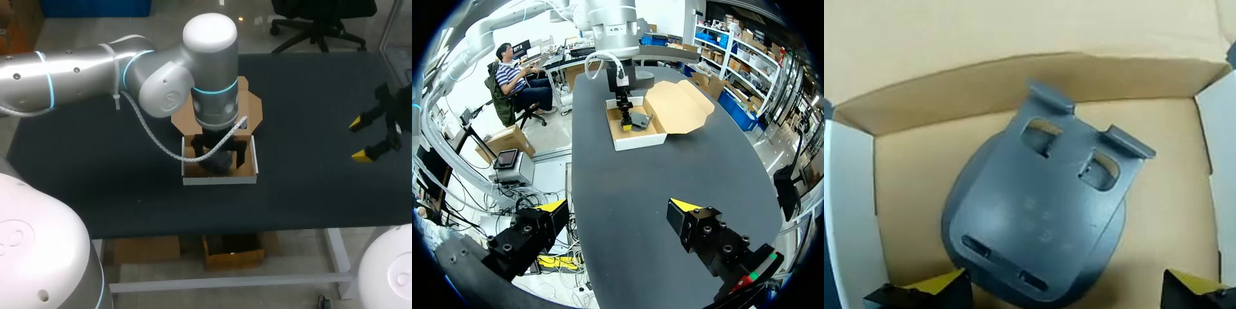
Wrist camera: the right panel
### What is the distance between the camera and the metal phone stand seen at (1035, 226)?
0.115 meters

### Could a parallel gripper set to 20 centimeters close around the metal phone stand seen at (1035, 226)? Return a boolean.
true

